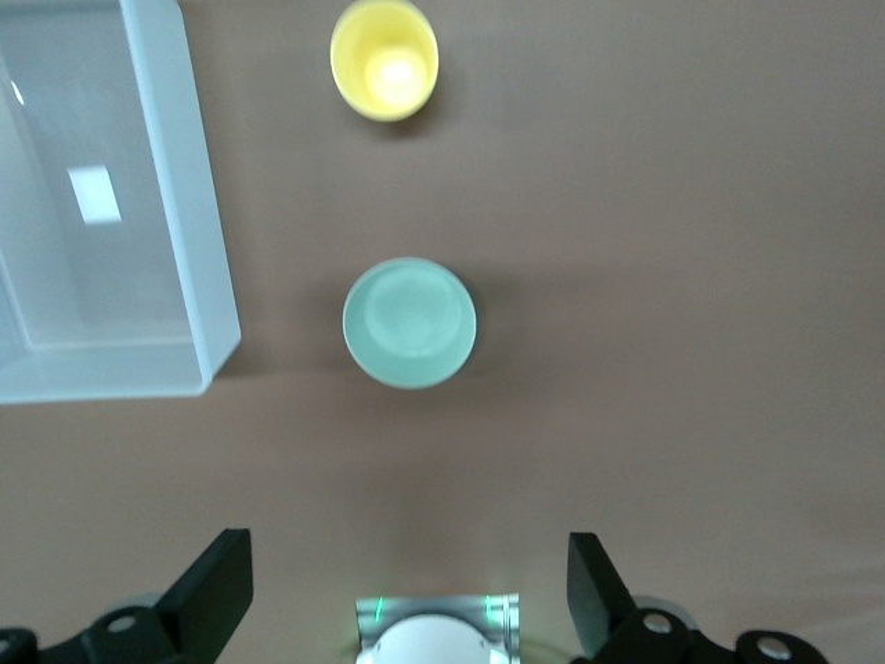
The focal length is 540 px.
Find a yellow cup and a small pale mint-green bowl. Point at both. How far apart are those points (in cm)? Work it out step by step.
Yellow cup: at (385, 56), depth ≈ 44.9 cm
Small pale mint-green bowl: at (410, 314), depth ≈ 52.4 cm
Offset in the image plane ≈ 21.5 cm
Depth offset = 52.4 - 44.9 = 7.5 cm
Total distance = √(offset in the image plane² + depth offset²) = √(21.5² + 7.5²) = 22.8 cm
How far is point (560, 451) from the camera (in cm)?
57.3
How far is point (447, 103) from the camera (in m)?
0.46
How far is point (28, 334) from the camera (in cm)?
53.2
